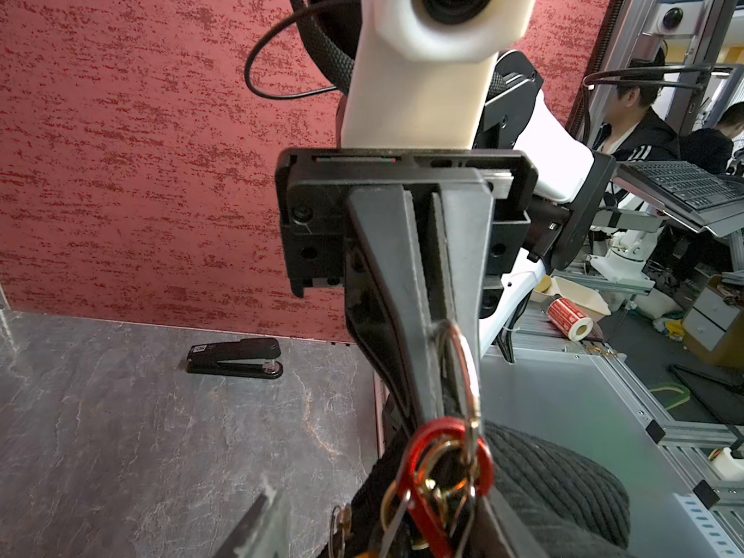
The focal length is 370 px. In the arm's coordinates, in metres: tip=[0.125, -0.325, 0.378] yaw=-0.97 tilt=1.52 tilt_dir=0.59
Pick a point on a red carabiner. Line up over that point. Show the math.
Red carabiner: pixel (430, 514)
Where the gripper would land: (378, 502)
Error right in the image ≈ 0.012 m
Error up in the image ≈ -0.006 m
Image right, in the arm's axes = (cos(yaw), sin(yaw)) = (cos(-0.97), sin(-0.97)) = (0.565, -0.825)
Image up, in the arm's axes = (-sin(yaw), cos(yaw)) = (0.825, 0.565)
Move = error right × image right + error up × image up = 0.012 × (0.565, -0.825) + (-0.006) × (0.825, 0.565) = (0.002, -0.013) m
Target = tip + move = (0.125, -0.325) + (0.002, -0.013) = (0.127, -0.338) m
Length of the move = √(0.002² + (-0.013)²) = 0.013 m
Lined up before moving (within 0.02 m)? 0.013 < 0.02, so yes
